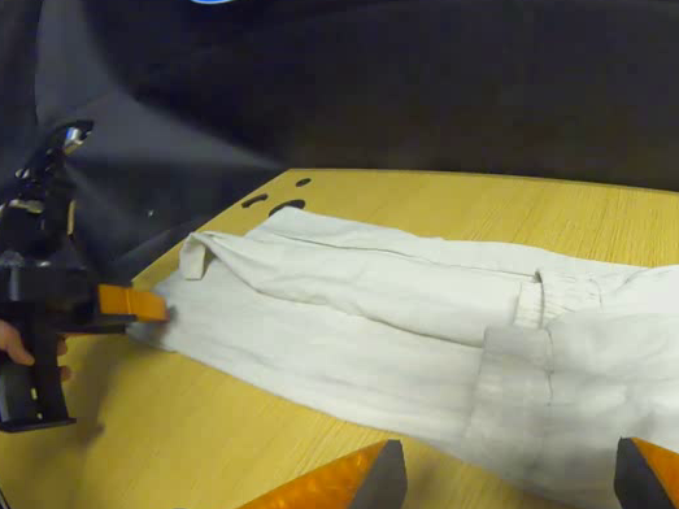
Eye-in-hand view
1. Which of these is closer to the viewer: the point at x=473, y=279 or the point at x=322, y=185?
The point at x=473, y=279.
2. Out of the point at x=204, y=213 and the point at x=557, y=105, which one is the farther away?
The point at x=204, y=213.
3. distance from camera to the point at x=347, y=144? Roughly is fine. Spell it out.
Fifty-seven centimetres.
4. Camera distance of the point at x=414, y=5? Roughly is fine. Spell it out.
Thirty-five centimetres.
